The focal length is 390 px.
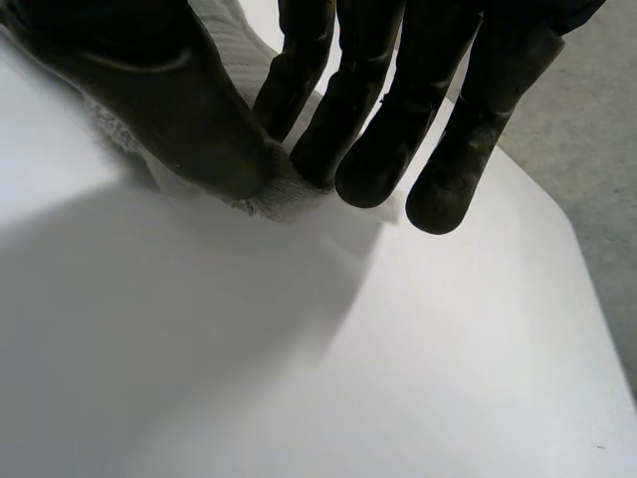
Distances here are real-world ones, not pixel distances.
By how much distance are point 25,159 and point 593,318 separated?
0.46 metres

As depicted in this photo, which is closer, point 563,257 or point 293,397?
point 293,397

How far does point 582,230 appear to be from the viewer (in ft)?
2.02

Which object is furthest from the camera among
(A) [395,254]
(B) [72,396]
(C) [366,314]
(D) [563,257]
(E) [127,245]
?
(D) [563,257]

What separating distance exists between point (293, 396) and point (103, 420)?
57 millimetres

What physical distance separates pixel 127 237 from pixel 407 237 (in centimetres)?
15.9

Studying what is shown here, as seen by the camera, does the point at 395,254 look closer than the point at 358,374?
No

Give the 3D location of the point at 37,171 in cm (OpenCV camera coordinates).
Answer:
(-8.9, -2.0, 12.4)

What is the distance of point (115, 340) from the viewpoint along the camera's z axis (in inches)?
4.30

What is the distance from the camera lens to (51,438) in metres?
0.09

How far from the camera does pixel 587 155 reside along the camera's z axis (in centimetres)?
56.5

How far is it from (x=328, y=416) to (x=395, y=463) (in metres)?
0.03

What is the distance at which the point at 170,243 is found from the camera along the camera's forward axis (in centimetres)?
13.8

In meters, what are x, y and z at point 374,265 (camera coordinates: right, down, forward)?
(0.030, 0.015, 0.200)

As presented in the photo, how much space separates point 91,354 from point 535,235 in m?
0.43

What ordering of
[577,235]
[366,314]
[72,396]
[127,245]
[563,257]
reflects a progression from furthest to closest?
[577,235], [563,257], [366,314], [127,245], [72,396]

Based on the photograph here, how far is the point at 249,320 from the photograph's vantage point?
0.451 ft

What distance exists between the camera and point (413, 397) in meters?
0.16

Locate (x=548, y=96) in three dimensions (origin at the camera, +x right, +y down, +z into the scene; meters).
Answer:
(0.330, -0.197, 0.548)

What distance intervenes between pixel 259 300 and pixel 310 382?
0.113ft

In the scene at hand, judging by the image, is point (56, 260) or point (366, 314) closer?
point (56, 260)

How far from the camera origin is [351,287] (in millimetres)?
179

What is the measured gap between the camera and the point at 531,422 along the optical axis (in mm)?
208
